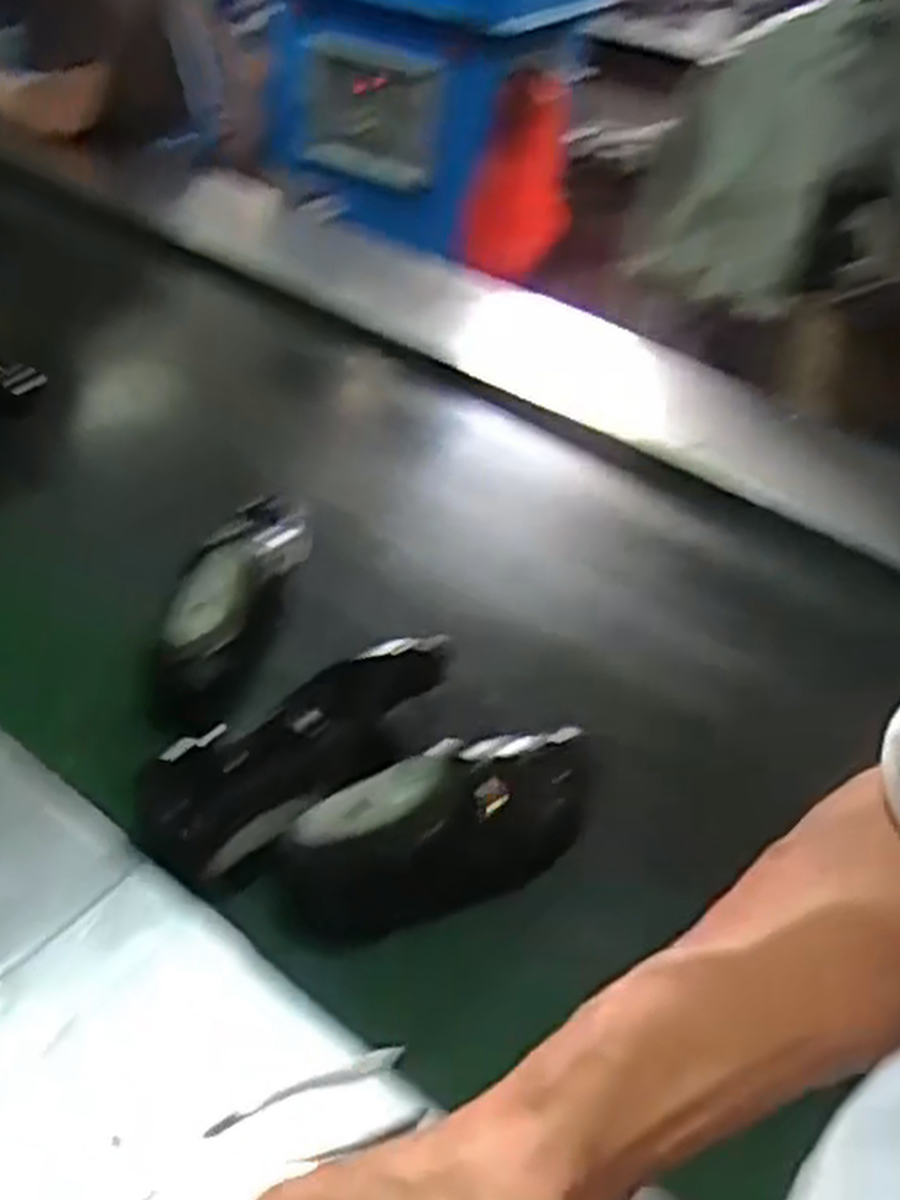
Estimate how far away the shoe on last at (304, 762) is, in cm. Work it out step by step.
Edge pixels: (139, 843), (449, 639)
Real span ≈ 27.6 cm
Span in pixels = √((449 − 139)² + (843 − 639)²) = 371 px
Focal length ≈ 1100 px
Distance from the camera = focal length × real span ÷ span in pixels = 1100 × 27.6 ÷ 371 = 81.8 cm
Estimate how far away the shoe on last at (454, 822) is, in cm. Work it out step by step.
Edge pixels: (282, 886), (592, 774)
Real span ≈ 23.0 cm
Span in pixels = √((592 − 282)² + (886 − 774)²) = 330 px
Distance from the camera = focal length × real span ÷ span in pixels = 1100 × 23.0 ÷ 330 = 76.7 cm
